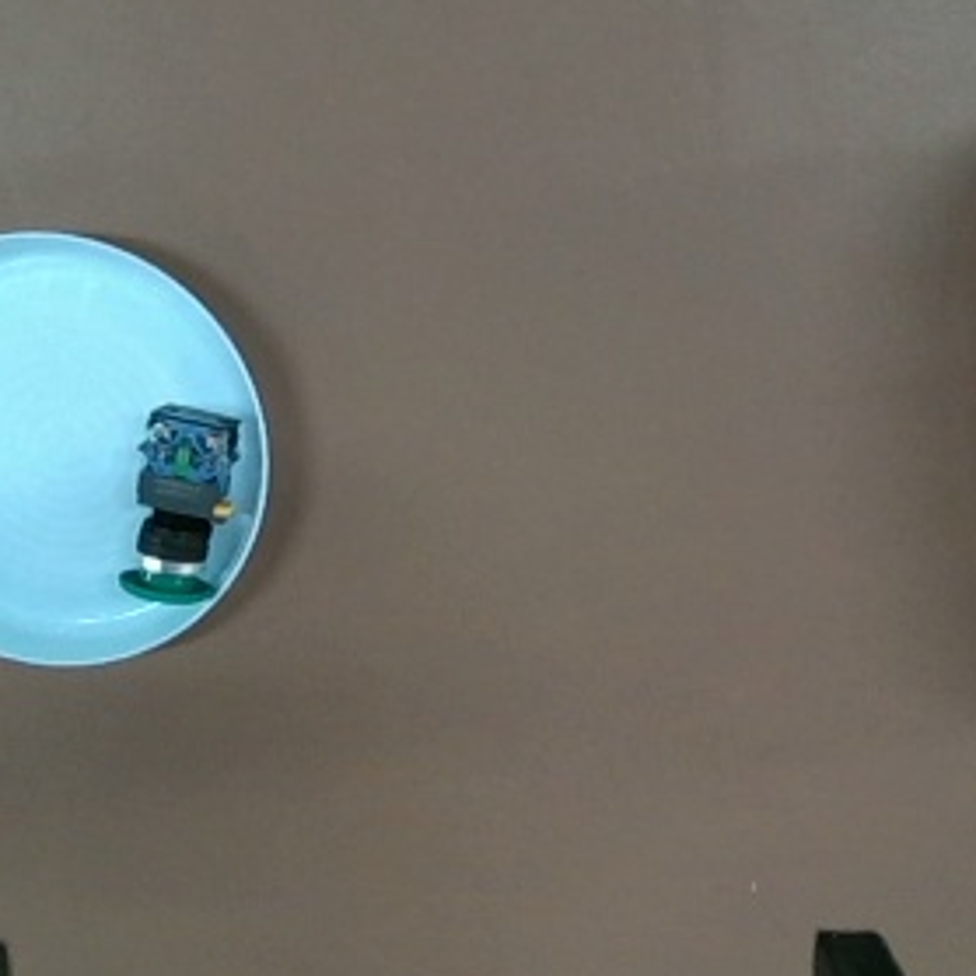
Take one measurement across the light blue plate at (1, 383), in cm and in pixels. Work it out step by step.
Physical size ≈ 18.2 cm
Edge pixels: (50, 236), (50, 662)
Size in the image = 662 − 236 = 426 px
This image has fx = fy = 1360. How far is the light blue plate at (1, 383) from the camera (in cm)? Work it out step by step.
Depth = focal length × physical size / size in the image = 1360 × 18.2 / 426 = 58.1 cm
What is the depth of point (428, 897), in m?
0.612
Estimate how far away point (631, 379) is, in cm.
56.4
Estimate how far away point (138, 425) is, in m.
0.576
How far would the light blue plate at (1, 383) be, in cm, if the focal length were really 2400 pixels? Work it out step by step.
Depth = focal length × physical size / size in the image = 2400 × 18.2 / 426 = 102.5 cm
